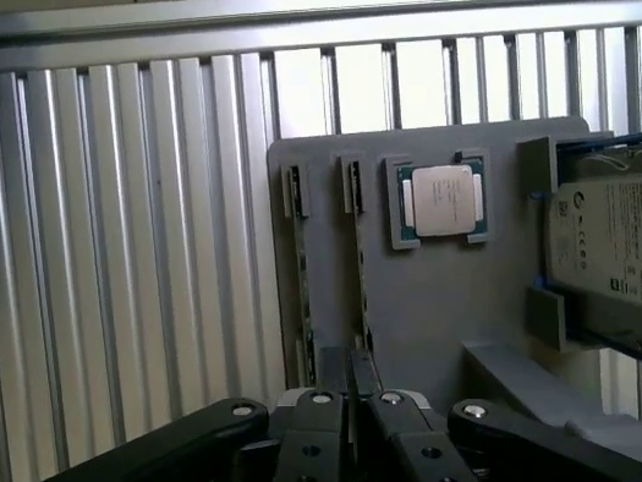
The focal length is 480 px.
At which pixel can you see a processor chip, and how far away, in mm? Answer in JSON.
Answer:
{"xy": [445, 201], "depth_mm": 298}

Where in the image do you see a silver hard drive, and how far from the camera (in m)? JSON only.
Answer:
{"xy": [635, 241], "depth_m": 0.227}

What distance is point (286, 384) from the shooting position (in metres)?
0.326

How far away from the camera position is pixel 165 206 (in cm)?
31.4

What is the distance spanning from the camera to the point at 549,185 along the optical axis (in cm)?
27.7

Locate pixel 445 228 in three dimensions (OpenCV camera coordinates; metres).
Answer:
(0.077, -0.008, 0.299)

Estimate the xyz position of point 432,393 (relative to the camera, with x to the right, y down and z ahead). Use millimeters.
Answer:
(73, 101, 322)

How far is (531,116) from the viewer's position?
1.043 feet

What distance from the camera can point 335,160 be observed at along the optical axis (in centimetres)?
30.9

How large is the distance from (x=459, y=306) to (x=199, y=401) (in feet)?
0.604

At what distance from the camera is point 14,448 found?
1.054ft

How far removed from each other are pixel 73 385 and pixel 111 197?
0.129 metres

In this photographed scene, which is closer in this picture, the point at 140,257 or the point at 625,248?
the point at 625,248

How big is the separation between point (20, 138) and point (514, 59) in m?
0.330

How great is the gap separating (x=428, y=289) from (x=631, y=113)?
0.182m

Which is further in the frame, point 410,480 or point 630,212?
point 630,212

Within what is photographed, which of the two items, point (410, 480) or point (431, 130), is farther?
point (431, 130)

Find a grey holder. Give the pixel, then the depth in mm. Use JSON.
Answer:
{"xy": [457, 295], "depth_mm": 318}

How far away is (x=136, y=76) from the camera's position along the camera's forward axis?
306mm

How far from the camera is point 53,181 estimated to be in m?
0.310
